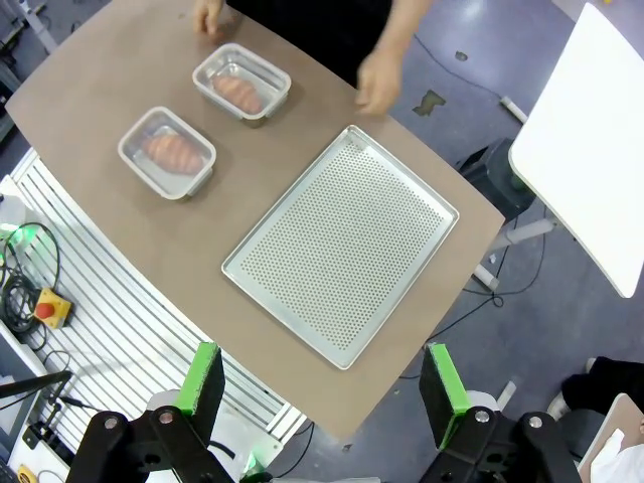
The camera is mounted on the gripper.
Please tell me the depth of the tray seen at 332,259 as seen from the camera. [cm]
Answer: 70.2 cm
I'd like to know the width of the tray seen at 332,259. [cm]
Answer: 40.6 cm
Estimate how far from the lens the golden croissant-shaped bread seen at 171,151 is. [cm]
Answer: 65.5 cm
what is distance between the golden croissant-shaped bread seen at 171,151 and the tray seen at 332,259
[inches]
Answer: 15.0 in
